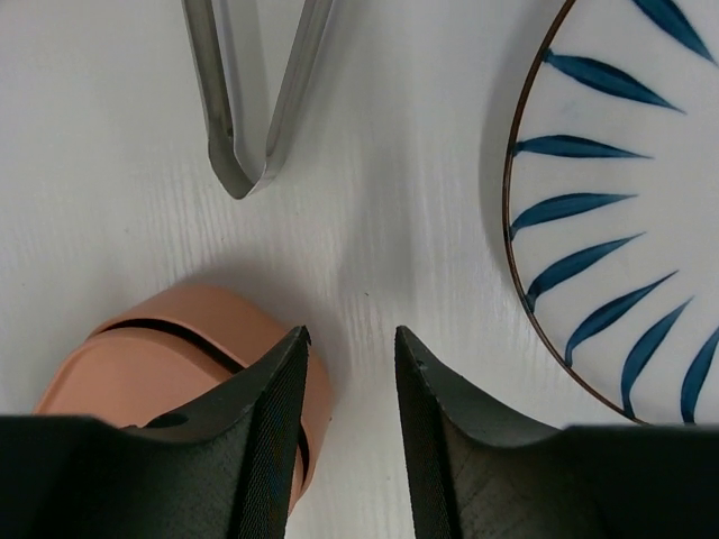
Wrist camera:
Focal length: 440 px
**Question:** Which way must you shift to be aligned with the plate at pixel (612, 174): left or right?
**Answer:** Right.

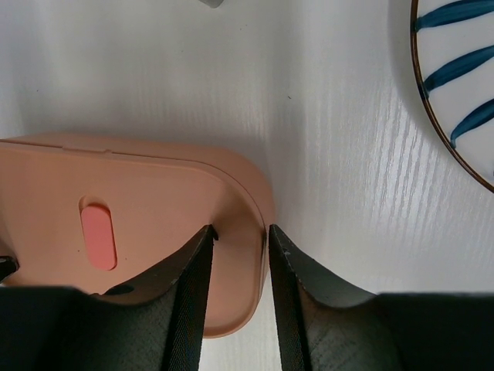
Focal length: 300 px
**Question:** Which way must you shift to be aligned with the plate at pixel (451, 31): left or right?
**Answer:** Right.

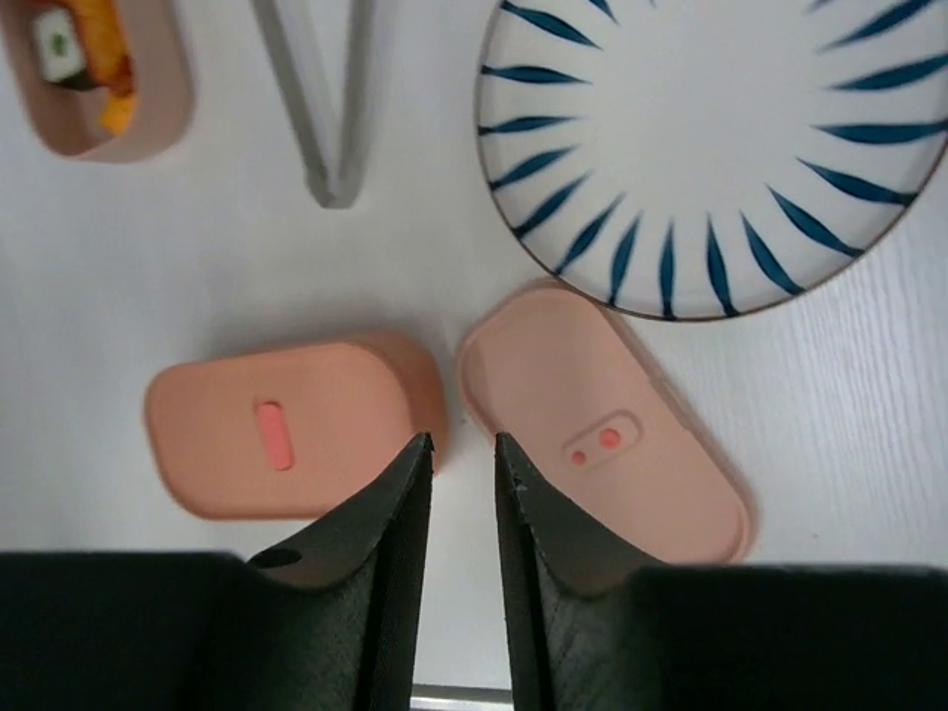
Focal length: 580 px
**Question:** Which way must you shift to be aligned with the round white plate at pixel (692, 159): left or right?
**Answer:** Right.

